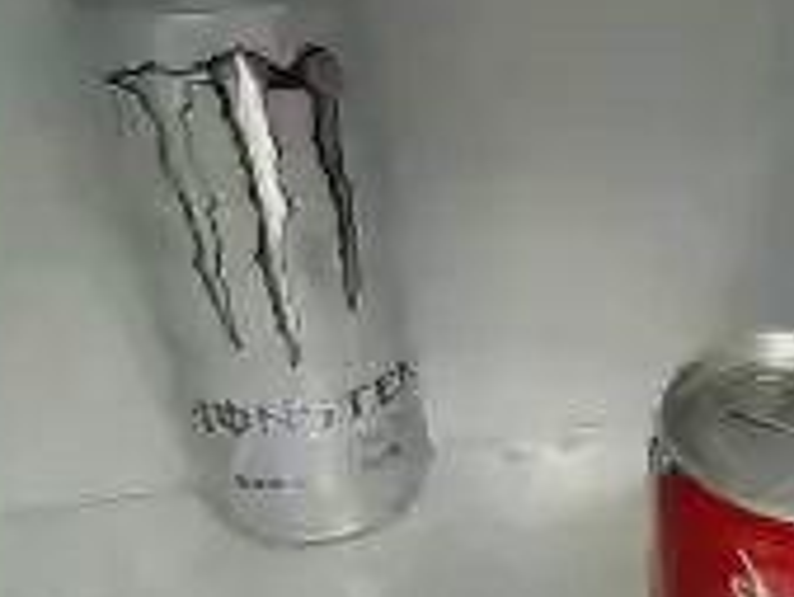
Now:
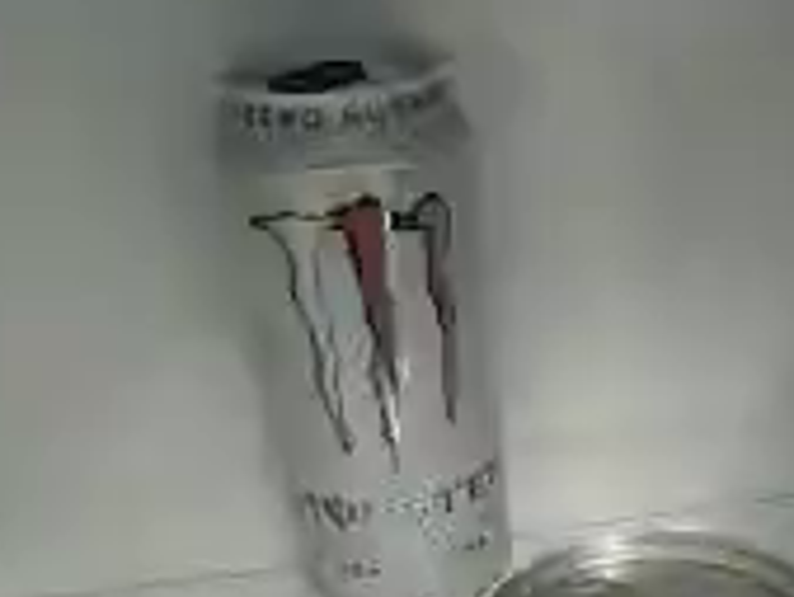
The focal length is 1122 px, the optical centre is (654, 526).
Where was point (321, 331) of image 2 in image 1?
[199, 207]
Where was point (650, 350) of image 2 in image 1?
[576, 242]
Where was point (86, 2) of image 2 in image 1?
out of view
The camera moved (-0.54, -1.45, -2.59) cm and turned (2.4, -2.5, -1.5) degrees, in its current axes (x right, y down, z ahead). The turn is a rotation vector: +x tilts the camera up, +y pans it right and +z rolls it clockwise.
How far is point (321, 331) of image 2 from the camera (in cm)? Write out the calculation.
In image 1: (199, 207)
Lens distortion: small
With the camera's turn undone = (199, 207) rotated by (-2.4, 2.5, 1.5) degrees = (267, 251)
Parallax in y = 251 - 331 = -80 px
Pixels from centre = 251 - 526 = -275 px
Depth = (focal length * move down - pixels from centre * move ahead) / parallax = (1122 * (-1.45) - (-275) * (-2.59)) / (-80) = (-1626.9 - 712.25) / (-80) = -2339.15 / (-80) = 29.2 cm
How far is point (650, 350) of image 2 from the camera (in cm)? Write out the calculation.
In image 1: (576, 242)
Lens distortion: small
With the camera's turn undone = (576, 242) rotated by (-2.4, 2.5, 1.5) degrees = (632, 291)
Parallax in y = 291 - 350 = -59 px
Pixels from centre = 291 - 526 = -235 px
Depth = (focal length * move down - pixels from centre * move ahead) / parallax = (1122 * (-1.45) - (-235) * (-2.59)) / (-59) = (-1626.9 - 608.65) / (-59) = -2235.55 / (-59) = 37.9 cm
